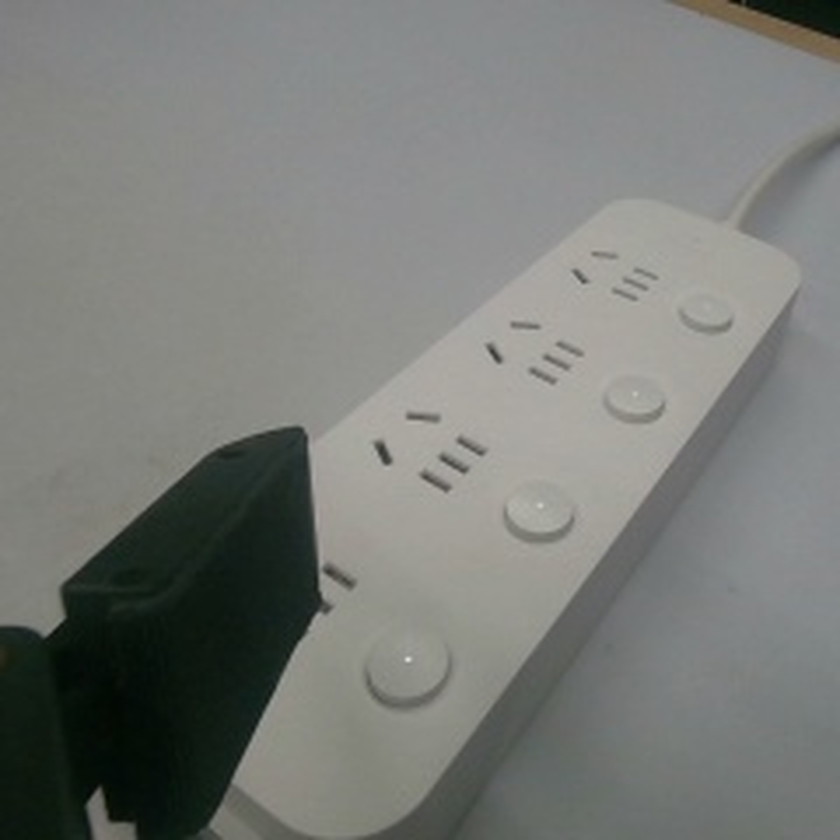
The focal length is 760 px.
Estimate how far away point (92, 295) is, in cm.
24.4
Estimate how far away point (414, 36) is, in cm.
41.4
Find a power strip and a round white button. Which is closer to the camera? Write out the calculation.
Power strip: at (509, 467), depth: about 16.8 cm
Round white button: at (407, 666), depth: about 13.2 cm
Depths: 13.2 < 16.8
Answer: round white button
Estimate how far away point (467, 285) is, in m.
0.263
